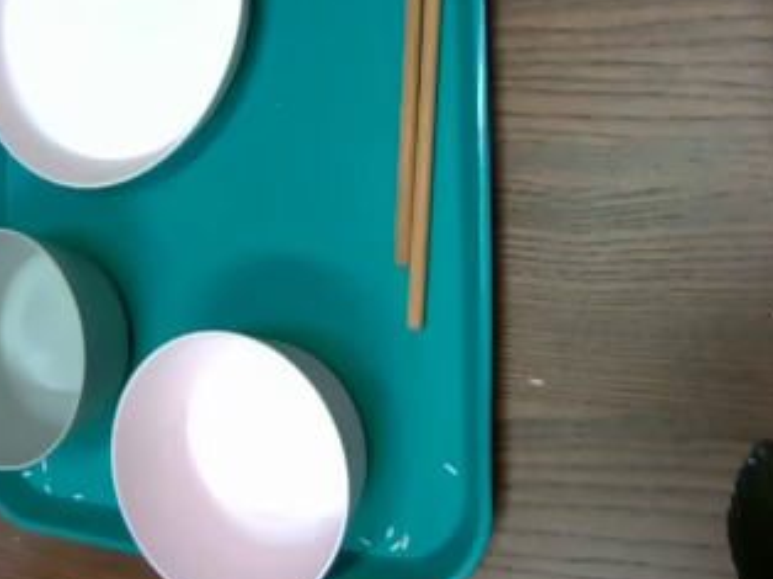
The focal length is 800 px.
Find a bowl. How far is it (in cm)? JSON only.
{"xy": [23, 328], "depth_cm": 45.1}
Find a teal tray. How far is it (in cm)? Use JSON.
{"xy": [242, 240], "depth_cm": 39.4}
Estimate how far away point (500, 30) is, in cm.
34.4
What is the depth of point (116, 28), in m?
0.427
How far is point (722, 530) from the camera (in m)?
0.302
